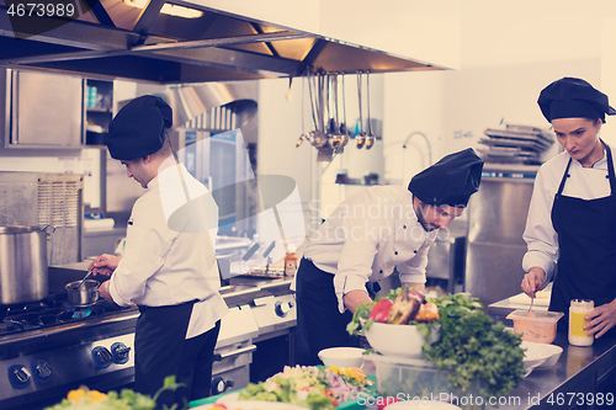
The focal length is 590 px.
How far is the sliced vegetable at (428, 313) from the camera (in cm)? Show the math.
Edges: (414, 317), (439, 317)
Physical size ≈ 6.2 cm
Apparent size = 439 − 414 = 25 px
Depth = focal length × physical size ÷ apparent size = 590 × 6.2 ÷ 25 = 146.3 cm
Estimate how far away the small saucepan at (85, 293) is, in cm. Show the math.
Edges: (65, 285), (99, 285)
Physical size ≈ 13.9 cm
Apparent size = 99 − 65 = 34 px
Depth = focal length × physical size ÷ apparent size = 590 × 13.9 ÷ 34 = 241.2 cm
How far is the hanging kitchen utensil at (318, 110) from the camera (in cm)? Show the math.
Edges: (314, 74), (318, 148)
Physical size ≈ 40.1 cm
Apparent size = √((318 − 314)² + (148 − 74)²) = 74 px
Depth = focal length × physical size ÷ apparent size = 590 × 40.1 ÷ 74 = 319.7 cm
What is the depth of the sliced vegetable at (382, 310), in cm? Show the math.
Edges: (384, 298), (377, 321)
Physical size ≈ 6.1 cm
Apparent size = √((384 − 377)² + (321 − 298)²) = 24 px
Depth = focal length × physical size ÷ apparent size = 590 × 6.1 ÷ 24 = 150.0 cm
